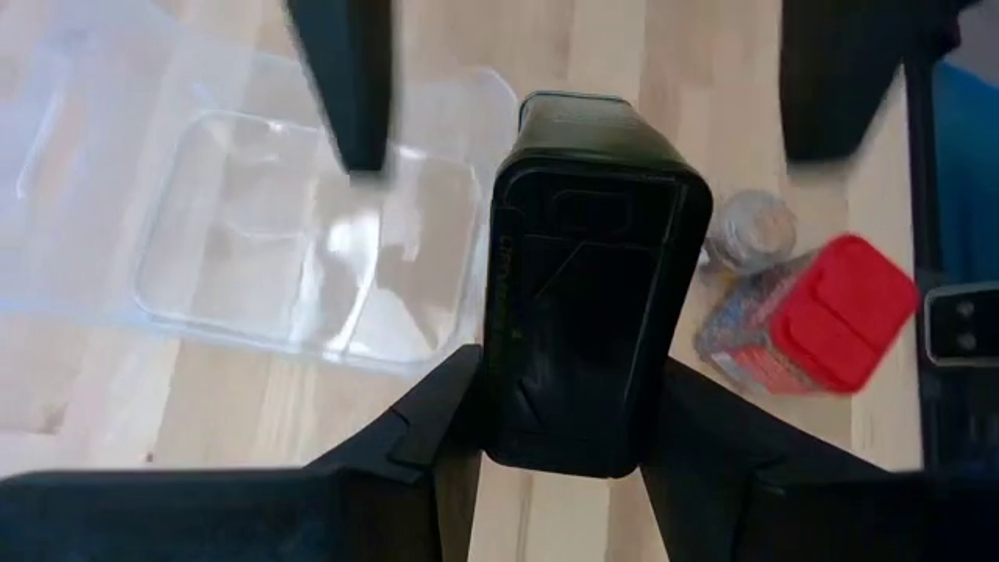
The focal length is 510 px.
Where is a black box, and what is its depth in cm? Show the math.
Position in the image: (586, 273)
Edge pixels: (488, 262), (678, 314)
Apparent size = √((678 − 488)² + (314 − 262)²) = 197 px
True size ≈ 3.1 cm
Depth = focal length × true size / apparent size = 510 × 3.1 / 197 = 8.0 cm
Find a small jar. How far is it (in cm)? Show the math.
Position in the image: (750, 231)
Edge pixels: (737, 275), (770, 192)
Apparent size = √((770 − 737)² + (275 − 192)²) = 89 px
True size ≈ 4.4 cm
Depth = focal length × true size / apparent size = 510 × 4.4 / 89 = 25.2 cm
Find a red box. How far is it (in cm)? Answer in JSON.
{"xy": [812, 319], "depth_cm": 21.6}
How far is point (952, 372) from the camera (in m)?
0.285
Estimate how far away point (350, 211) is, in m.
0.286
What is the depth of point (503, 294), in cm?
8.0
